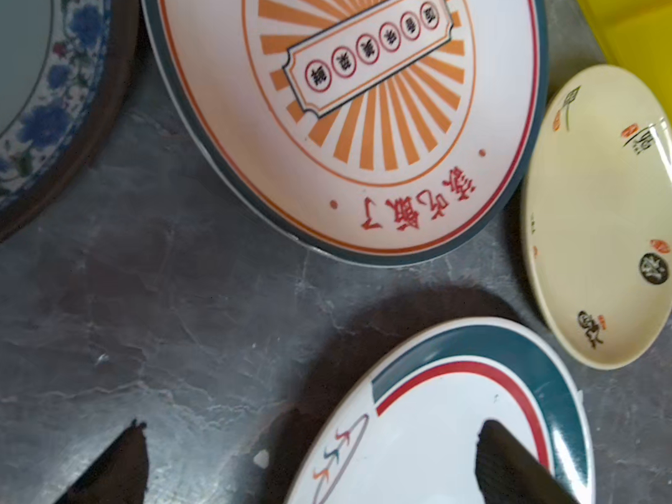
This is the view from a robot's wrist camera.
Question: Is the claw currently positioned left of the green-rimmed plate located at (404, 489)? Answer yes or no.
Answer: Yes

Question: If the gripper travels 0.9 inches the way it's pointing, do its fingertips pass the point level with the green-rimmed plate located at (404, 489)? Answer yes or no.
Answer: No

